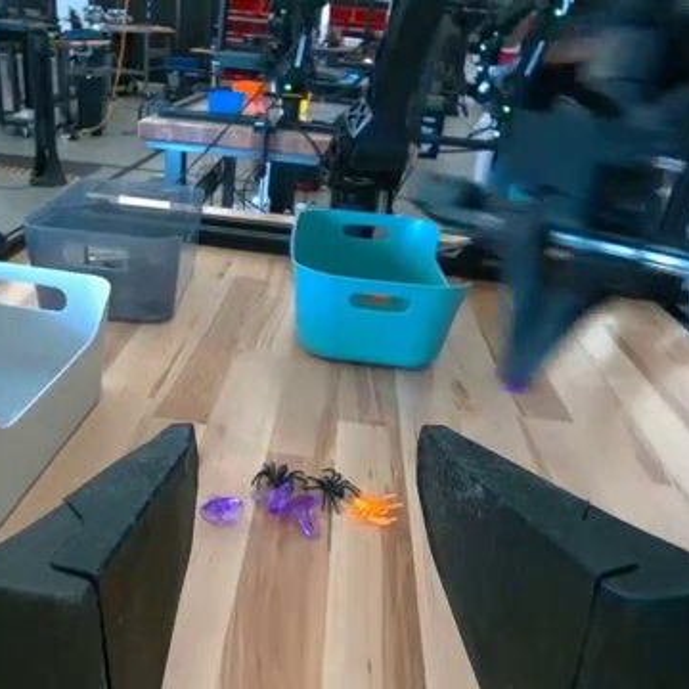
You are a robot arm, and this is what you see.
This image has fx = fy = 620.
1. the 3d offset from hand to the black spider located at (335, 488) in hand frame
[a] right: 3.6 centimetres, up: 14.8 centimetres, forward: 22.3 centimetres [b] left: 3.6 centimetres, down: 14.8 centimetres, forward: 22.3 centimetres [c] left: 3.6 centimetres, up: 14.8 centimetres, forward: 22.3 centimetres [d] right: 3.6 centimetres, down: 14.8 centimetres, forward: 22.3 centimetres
[d] right: 3.6 centimetres, down: 14.8 centimetres, forward: 22.3 centimetres
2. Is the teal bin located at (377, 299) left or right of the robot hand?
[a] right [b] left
[a] right
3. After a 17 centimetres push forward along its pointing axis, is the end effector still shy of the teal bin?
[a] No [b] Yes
[b] Yes
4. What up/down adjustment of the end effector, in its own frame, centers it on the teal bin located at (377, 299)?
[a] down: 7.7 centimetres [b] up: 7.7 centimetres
[a] down: 7.7 centimetres
